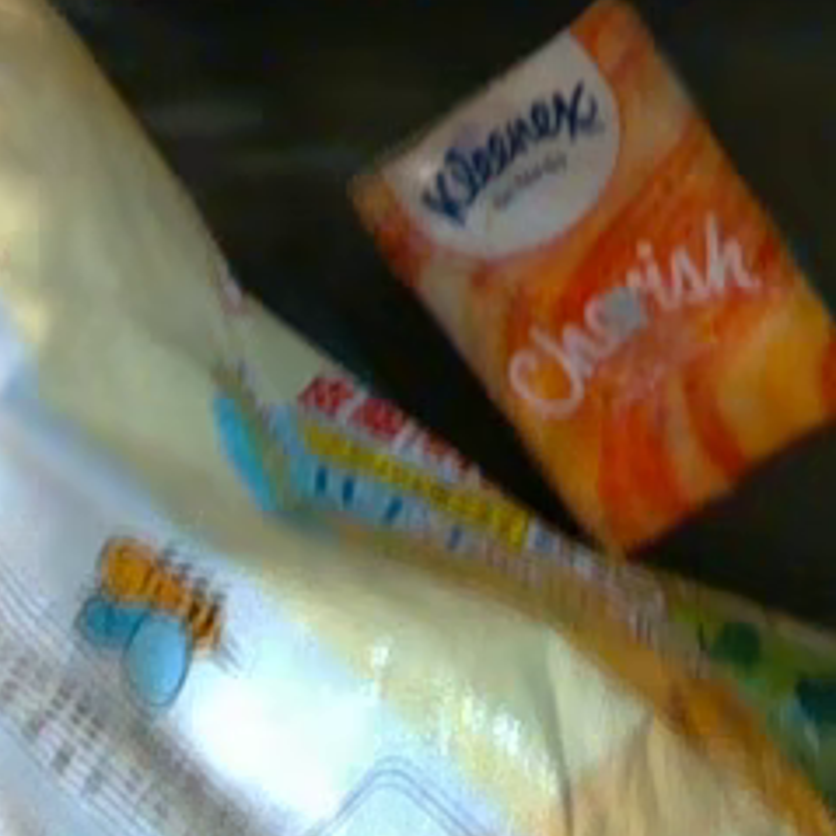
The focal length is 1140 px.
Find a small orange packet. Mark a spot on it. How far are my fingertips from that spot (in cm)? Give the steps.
Where the fingertips would meet: at (481, 762), depth ≈ 9.5 cm
Small orange packet: at (575, 232), depth ≈ 17.8 cm
Forward = object depth - fingertip depth = 17.8 - 9.5 = 8.3 cm
Right of the fingertips ≈ 1.4 cm
Down from the fingertips ≈ -5.4 cm
Straight-line distance = √(forward² + right² + down²) = √(8.3² + 1.4² + (-5.4)²) = 10.0 cm
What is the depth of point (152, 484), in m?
0.119
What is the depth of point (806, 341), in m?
0.181
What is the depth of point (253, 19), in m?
0.199
